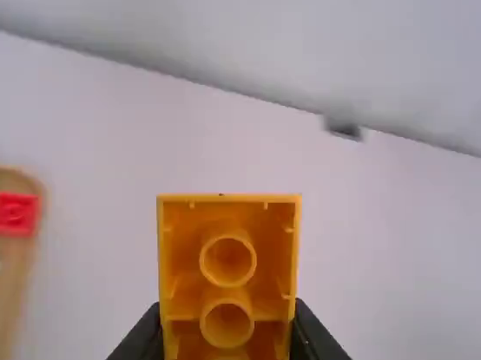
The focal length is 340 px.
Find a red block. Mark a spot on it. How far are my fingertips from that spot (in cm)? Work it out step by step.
Where the fingertips would meet: at (227, 318), depth ≈ 9.5 cm
Red block: at (13, 216), depth ≈ 27.6 cm
Forward = object depth − fingertip depth = 27.6 − 9.5 = 18.1 cm
Right of the fingertips ≈ -17.5 cm
Down from the fingertips ≈ -1.8 cm
Total distance = √(forward² + right² + down²) = √(18.1² + (-17.5)² + (-1.8)²) = 25.2 cm
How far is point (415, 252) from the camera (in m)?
0.45
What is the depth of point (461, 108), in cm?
51.4
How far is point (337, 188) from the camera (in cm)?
44.9
